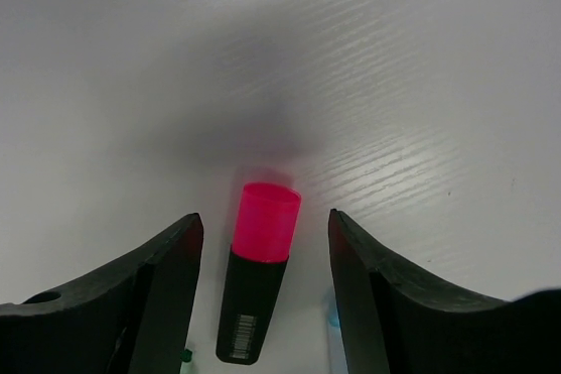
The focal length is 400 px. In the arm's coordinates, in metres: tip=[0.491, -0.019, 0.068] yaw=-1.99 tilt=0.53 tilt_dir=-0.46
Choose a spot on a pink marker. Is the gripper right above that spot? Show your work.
Pink marker: at (269, 208)
Spot straight below the gripper: (265, 195)
Gap right in the image: about 0.001 m
Gap up in the image: about -0.005 m
Image right, in the arm's axes = (cos(yaw), sin(yaw)) = (cos(-1.99), sin(-1.99)) = (-0.407, -0.913)
Image up, in the arm's axes = (-sin(yaw), cos(yaw)) = (0.913, -0.407)
Move = gap right * image right + gap up * image up = 0.001 * (-0.407, -0.913) + (-0.005) * (0.913, -0.407) = (-0.005, 0.001) m
New position = tip + move = (0.491, -0.019) + (-0.005, 0.001) = (0.486, -0.018) m
Length of the move = sqrt((-0.005)^2 + 0.001^2) = 0.005 m
Lined up (within 0.02 m)? 0.005 < 0.02, so yes
